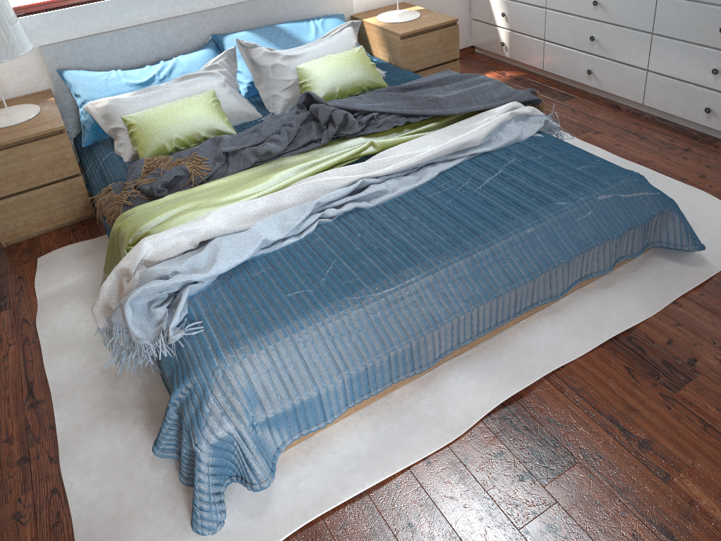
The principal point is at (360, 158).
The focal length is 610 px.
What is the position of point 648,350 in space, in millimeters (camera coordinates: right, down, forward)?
(945, 628, 2014)

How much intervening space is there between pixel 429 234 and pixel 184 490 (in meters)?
1.09

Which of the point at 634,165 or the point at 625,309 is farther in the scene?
the point at 634,165

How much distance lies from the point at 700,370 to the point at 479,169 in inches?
41.3

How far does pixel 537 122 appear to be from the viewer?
281 centimetres

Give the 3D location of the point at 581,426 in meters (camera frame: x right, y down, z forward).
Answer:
(0.64, 0.78, 1.79)

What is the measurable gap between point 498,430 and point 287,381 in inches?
25.2

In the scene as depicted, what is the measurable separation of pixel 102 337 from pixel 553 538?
60.5 inches

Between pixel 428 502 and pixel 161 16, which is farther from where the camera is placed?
pixel 161 16

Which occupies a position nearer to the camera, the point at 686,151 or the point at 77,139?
the point at 686,151

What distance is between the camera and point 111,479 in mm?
1758

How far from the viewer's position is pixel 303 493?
167 cm

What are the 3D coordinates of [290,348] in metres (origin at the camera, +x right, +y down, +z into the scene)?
(-0.20, 0.55, 1.79)

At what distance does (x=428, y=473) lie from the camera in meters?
1.71

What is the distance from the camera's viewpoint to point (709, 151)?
310 cm

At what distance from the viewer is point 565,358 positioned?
6.57 feet

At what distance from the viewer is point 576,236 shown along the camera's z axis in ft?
7.22

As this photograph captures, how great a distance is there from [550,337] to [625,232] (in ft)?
1.65

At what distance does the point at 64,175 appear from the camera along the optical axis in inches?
115

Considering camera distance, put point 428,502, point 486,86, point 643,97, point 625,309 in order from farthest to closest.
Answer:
point 643,97 → point 486,86 → point 625,309 → point 428,502

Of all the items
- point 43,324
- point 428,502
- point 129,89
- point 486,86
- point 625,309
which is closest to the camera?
point 428,502

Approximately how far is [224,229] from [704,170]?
7.45ft

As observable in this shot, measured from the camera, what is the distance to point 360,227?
7.41ft
